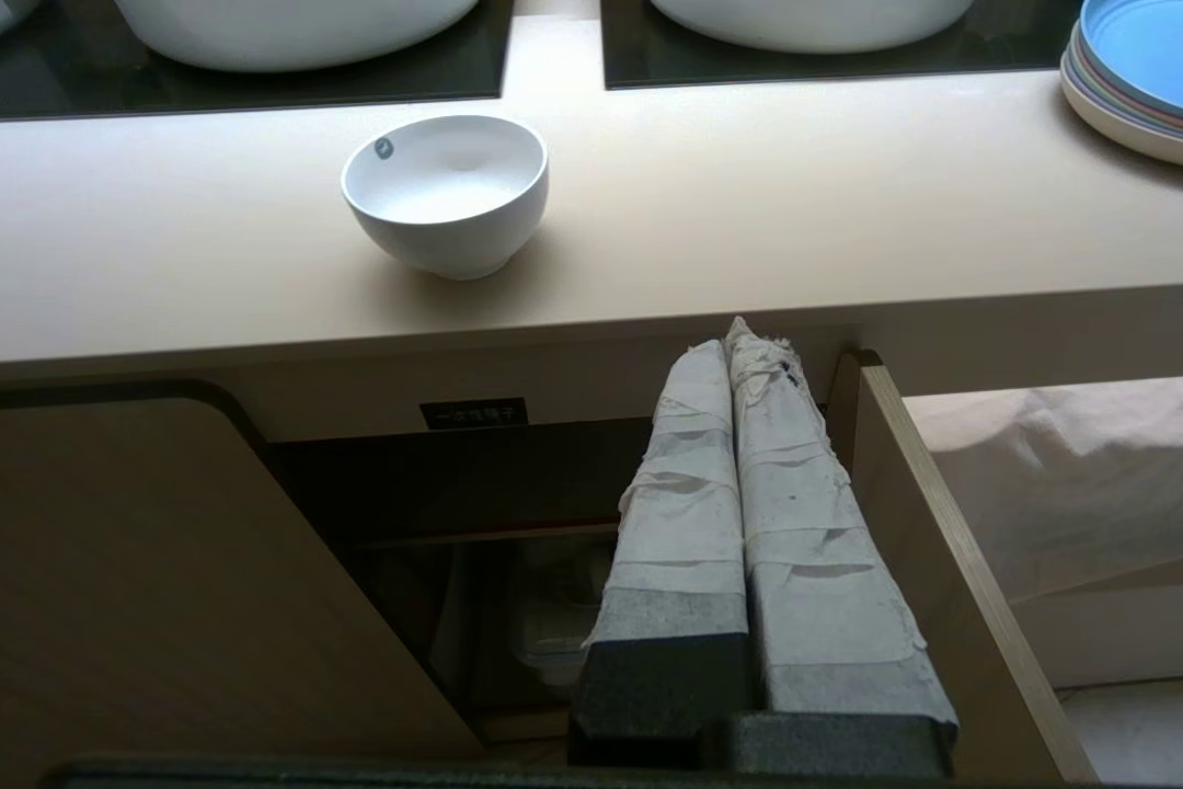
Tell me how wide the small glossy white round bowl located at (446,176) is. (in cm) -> Just about 10.9 cm.
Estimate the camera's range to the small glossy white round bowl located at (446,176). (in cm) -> The small glossy white round bowl located at (446,176) sits about 44.4 cm away.
